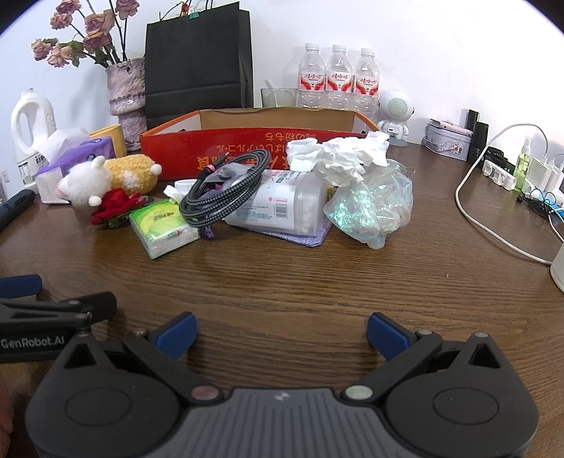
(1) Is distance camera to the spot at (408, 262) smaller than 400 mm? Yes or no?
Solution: Yes
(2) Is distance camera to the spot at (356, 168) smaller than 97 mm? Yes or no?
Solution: No
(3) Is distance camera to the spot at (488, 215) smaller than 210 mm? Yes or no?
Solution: No
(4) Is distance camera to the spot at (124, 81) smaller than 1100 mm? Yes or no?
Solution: Yes
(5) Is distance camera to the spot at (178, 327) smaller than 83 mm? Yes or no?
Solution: No
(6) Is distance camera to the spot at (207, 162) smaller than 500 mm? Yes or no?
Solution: Yes
